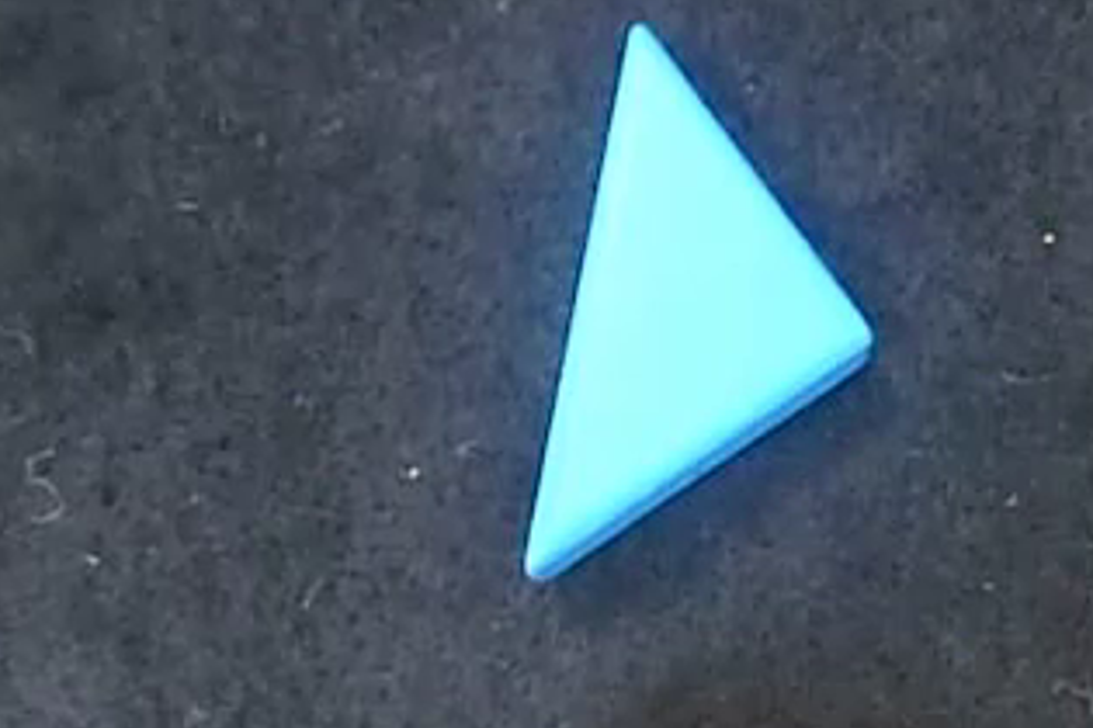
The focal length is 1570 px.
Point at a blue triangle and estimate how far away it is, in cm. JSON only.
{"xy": [685, 317], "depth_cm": 12.7}
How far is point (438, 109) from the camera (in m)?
0.139
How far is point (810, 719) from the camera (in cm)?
13.2
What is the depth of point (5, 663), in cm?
13.8
